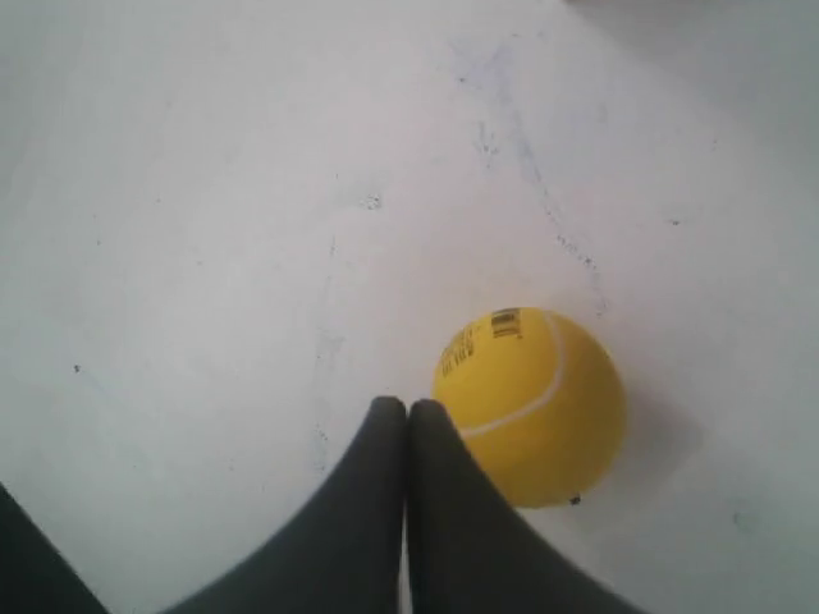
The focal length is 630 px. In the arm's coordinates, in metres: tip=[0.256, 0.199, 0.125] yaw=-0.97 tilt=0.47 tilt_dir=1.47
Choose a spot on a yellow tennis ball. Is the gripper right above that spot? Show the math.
Yellow tennis ball: at (531, 404)
Where the gripper would land: (470, 392)
Gap right in the image: about 0.016 m
Gap up in the image: about -0.001 m
Image right, in the arm's axes = (cos(yaw), sin(yaw)) = (cos(-0.97), sin(-0.97)) = (0.565, -0.825)
Image up, in the arm's axes = (-sin(yaw), cos(yaw)) = (0.825, 0.565)
Move = gap right * image right + gap up * image up = 0.016 * (0.565, -0.825) + (-0.001) * (0.825, 0.565) = (0.008, -0.014) m
Goal = tip + move = (0.256, 0.199) + (0.008, -0.014) = (0.264, 0.185) m
Distance to move = sqrt(0.008^2 + (-0.014)^2) = 0.016 m
Lined up (within 0.02 m)? 0.016 < 0.02, so yes
